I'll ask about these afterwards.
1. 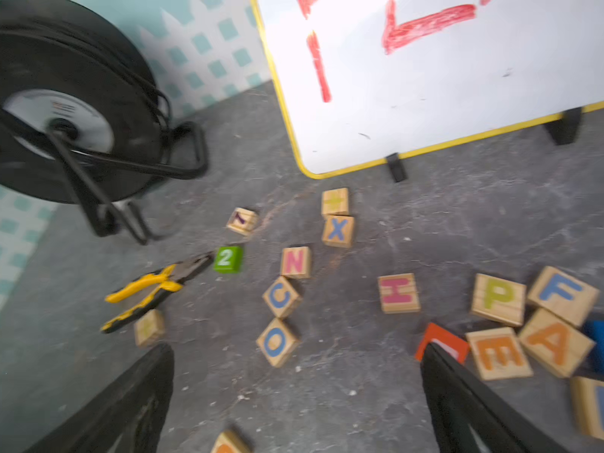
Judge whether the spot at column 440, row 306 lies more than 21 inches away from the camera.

no

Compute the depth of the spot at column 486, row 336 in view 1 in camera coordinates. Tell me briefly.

The spot at column 486, row 336 in view 1 sits about 7.8 inches away.

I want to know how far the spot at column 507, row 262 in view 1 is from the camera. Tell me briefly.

I'd say 8.9 inches.

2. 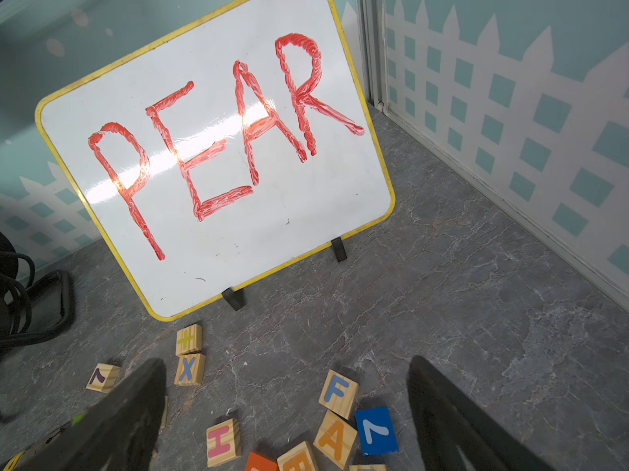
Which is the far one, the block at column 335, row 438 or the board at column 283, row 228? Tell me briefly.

My answer is the board.

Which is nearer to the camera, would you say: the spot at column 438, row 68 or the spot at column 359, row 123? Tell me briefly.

The spot at column 359, row 123 is the nearer one.

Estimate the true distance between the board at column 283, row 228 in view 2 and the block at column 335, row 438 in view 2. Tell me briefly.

About 8.3 inches, straight-line.

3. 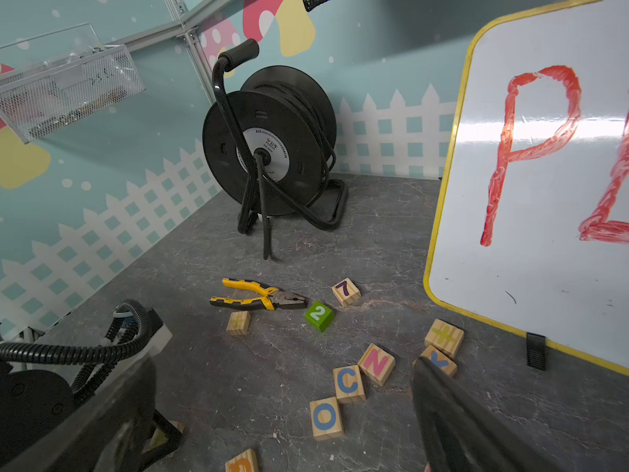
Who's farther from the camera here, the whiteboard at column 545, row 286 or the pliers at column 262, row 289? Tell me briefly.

The pliers is further.

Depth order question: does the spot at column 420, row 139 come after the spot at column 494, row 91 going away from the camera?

yes

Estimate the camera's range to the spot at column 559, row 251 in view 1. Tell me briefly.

Depth: 8.5 inches.

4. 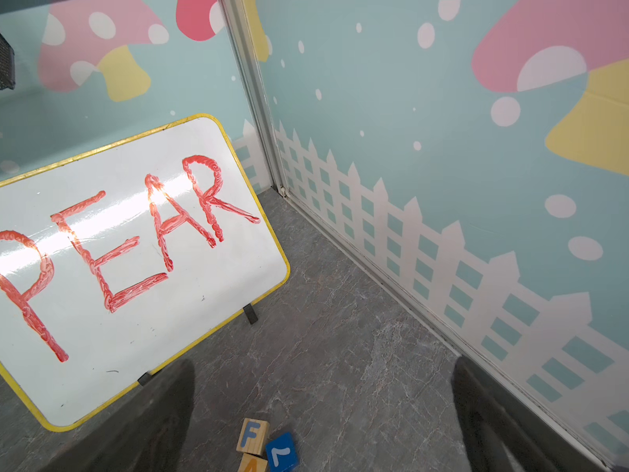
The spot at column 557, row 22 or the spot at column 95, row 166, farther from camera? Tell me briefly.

The spot at column 95, row 166 is more distant.

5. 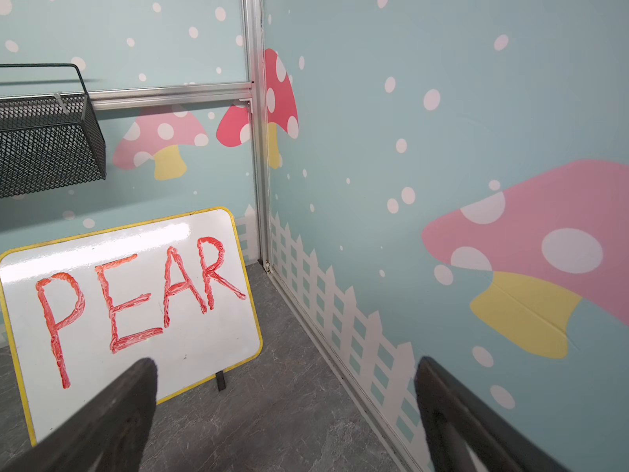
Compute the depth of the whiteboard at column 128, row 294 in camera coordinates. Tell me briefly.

Approximately 16.1 inches.

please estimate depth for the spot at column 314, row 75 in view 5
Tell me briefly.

About 16.8 inches.

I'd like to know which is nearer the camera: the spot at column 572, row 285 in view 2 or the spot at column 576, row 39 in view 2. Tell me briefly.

The spot at column 576, row 39 in view 2, it seems.

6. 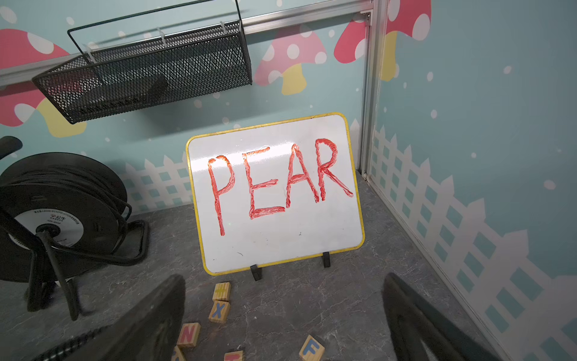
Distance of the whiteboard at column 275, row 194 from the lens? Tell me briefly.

17.2 inches, roughly.

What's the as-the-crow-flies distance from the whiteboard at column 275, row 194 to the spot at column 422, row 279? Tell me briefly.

Straight line: 12.9 inches.

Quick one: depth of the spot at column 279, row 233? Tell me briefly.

17.2 inches from the camera.

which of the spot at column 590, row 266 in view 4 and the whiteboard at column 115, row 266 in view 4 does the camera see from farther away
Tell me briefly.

the whiteboard at column 115, row 266 in view 4

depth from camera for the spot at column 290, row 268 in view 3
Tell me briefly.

About 19.0 inches.

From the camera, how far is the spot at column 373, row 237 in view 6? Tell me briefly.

The spot at column 373, row 237 in view 6 sits about 18.8 inches away.

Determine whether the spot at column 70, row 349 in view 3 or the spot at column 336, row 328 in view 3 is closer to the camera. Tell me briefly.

The spot at column 70, row 349 in view 3, I think.

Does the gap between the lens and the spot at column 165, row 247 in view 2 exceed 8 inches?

yes

